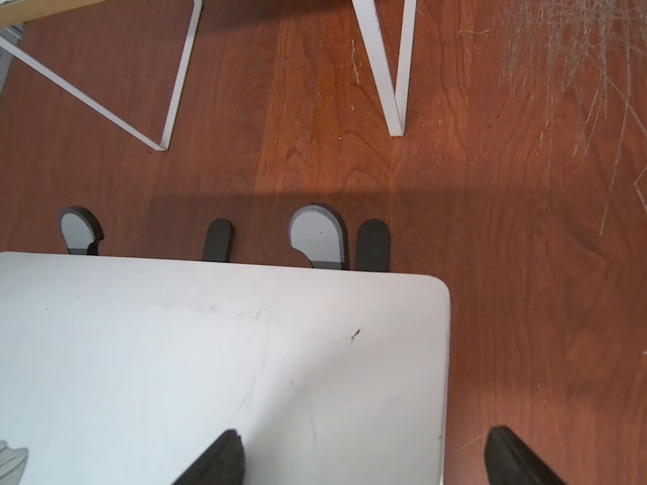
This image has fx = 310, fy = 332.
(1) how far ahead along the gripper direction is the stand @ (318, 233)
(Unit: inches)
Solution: Estimated 3.5 in.
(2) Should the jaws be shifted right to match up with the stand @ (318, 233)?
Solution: No
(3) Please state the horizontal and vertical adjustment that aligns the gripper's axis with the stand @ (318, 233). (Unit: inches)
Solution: The gripper should go 1.1 in to the left and 1.3 in up.
